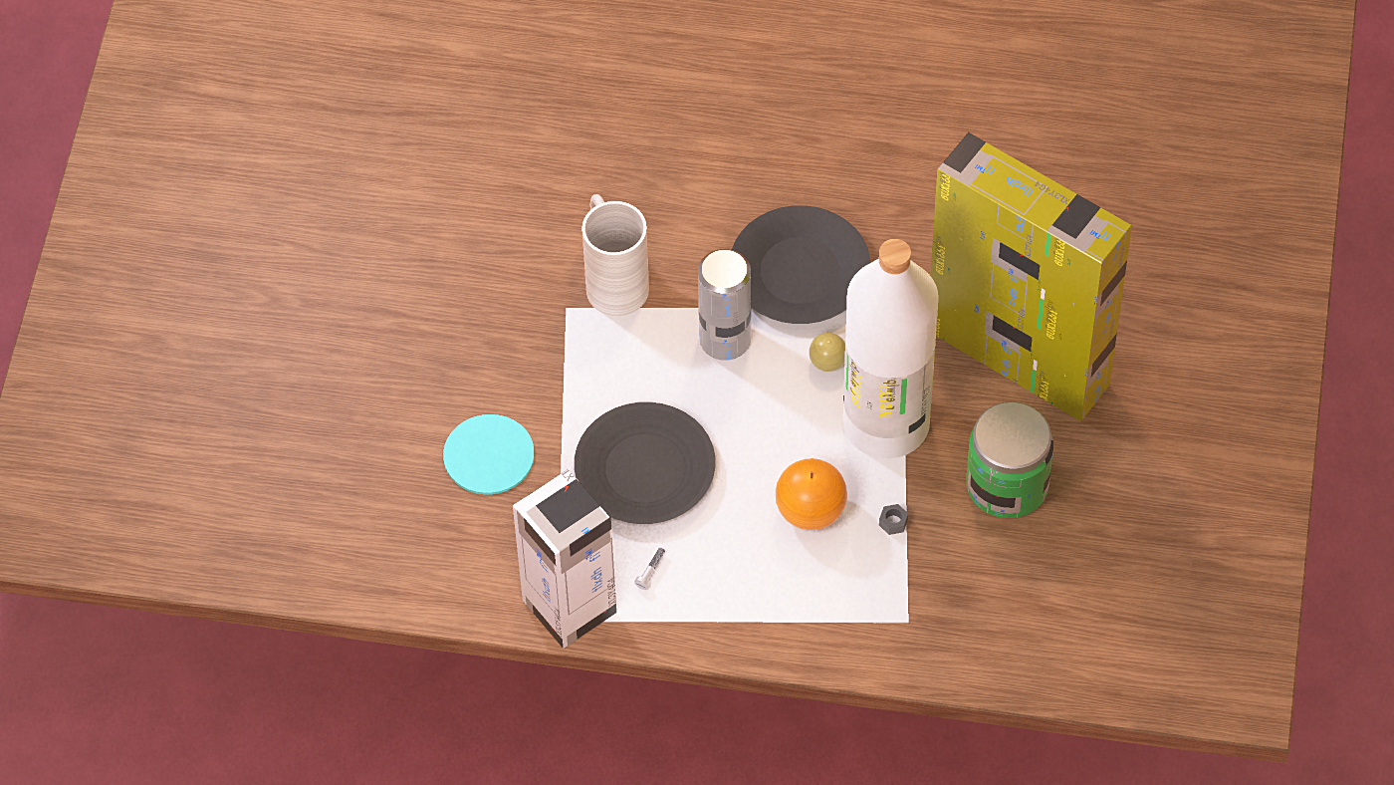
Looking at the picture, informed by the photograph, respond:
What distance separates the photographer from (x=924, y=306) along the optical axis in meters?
3.905

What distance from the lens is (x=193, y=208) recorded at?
427.5 centimetres

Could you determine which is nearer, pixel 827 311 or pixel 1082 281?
pixel 1082 281

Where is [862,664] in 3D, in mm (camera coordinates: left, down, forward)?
(-162, 266, 3985)

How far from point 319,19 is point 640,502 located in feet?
2.300

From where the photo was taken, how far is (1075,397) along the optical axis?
13.437 feet

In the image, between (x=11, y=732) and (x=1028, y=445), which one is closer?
(x=1028, y=445)

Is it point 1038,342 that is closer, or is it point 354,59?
point 1038,342

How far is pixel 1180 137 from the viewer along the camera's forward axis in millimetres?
4305

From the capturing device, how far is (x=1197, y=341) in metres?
4.174

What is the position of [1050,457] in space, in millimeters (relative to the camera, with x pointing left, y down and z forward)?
(-348, 64, 4011)

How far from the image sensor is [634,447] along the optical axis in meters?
4.110

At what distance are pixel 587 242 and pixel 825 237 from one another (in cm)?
27.5

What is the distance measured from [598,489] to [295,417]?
0.324 m

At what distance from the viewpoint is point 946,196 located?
12.998ft

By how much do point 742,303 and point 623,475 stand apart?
0.210 m

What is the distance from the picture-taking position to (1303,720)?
4656mm

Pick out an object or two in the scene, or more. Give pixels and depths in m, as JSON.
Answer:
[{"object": "bolt", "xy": [649, 570], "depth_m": 4.028}, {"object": "mug", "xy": [615, 257], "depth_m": 4.104}]
